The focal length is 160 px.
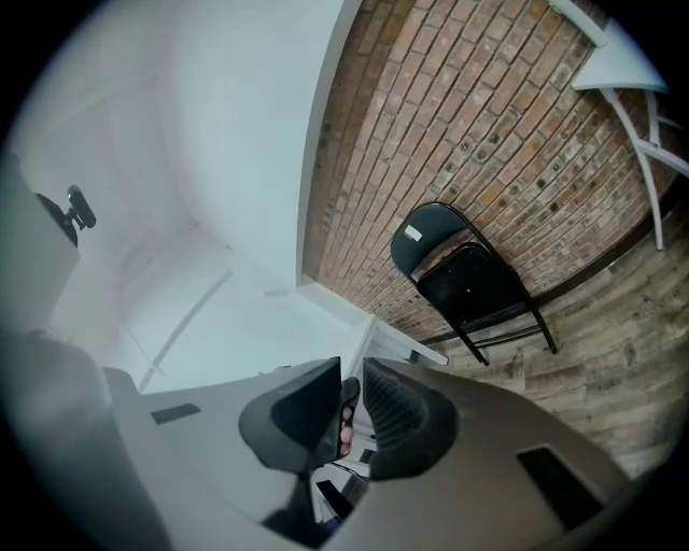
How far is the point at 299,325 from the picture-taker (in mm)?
1321

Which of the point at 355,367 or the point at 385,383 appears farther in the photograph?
the point at 355,367

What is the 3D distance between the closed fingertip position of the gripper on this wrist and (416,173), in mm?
666

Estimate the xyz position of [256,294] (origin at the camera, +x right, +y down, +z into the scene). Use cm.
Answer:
(-83.4, 15.3, 136.2)

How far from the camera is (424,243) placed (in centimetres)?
66.4

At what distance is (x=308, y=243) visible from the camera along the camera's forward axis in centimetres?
113.2

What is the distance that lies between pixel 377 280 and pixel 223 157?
4.039ft

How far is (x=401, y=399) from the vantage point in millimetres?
75

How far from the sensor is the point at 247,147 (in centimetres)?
58.2

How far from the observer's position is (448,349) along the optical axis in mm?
1119

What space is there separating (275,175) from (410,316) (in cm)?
127.0

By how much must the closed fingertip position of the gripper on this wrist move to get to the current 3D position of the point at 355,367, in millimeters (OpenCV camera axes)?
(47, 458, 750)

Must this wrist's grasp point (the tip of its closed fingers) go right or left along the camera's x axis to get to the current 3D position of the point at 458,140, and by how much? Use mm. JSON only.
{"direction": "right", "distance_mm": 363}

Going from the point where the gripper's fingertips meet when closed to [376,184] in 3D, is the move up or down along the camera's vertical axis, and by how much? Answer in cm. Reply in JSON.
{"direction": "up", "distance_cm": 44.8}

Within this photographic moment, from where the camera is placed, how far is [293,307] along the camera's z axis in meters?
1.377

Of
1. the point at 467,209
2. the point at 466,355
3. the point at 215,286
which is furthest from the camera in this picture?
the point at 215,286

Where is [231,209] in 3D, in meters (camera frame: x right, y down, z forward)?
(-0.864, -0.505, 1.005)

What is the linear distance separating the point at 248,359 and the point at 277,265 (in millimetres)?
810

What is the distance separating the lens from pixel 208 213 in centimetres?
123.4

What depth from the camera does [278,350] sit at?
1194 millimetres

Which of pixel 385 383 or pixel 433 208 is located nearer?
pixel 385 383

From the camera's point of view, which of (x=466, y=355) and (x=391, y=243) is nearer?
(x=391, y=243)

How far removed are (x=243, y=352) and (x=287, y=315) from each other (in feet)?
1.565

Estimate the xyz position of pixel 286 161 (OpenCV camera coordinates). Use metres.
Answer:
(-0.258, -0.482, 0.572)

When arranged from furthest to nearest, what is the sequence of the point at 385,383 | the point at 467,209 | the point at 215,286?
the point at 215,286, the point at 467,209, the point at 385,383

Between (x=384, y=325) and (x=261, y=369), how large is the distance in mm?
1013

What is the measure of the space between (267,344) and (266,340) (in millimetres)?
37
